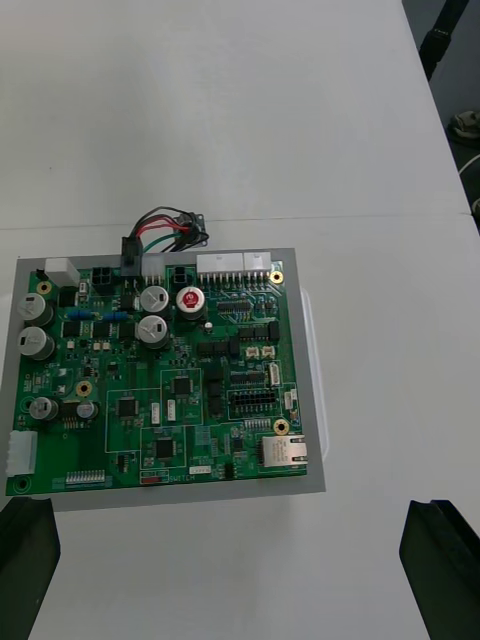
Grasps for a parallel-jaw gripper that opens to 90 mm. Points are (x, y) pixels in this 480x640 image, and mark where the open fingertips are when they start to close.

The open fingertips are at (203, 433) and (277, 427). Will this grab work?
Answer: No

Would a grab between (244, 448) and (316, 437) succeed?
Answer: Yes

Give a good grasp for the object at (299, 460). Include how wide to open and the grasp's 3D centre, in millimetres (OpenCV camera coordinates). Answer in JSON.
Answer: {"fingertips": [[279, 417], [283, 483]], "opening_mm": 38, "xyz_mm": [28, 77, 233]}

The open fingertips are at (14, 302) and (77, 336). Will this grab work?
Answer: Yes

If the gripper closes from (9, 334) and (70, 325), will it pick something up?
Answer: Yes

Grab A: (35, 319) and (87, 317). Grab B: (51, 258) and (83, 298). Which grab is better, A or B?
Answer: B

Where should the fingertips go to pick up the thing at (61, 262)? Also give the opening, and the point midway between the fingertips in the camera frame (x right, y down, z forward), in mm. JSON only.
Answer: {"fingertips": [[59, 304], [85, 257]], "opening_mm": 36, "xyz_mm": [-107, -27, 260]}

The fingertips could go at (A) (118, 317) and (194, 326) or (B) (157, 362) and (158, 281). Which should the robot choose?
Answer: B

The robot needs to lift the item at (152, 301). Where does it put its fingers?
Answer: [[145, 276], [168, 368]]

